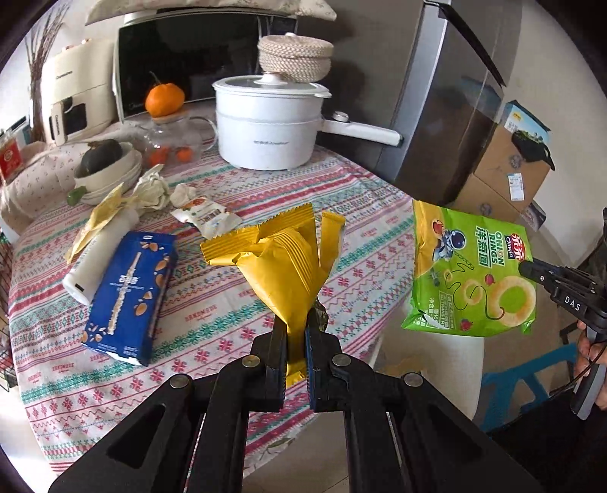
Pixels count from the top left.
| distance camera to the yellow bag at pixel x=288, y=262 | 99 mm. |
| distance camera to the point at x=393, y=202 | 453 mm. |
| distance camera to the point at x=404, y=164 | 550 mm. |
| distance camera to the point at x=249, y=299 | 276 mm. |
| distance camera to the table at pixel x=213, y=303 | 263 mm. |
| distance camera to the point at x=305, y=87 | 392 mm. |
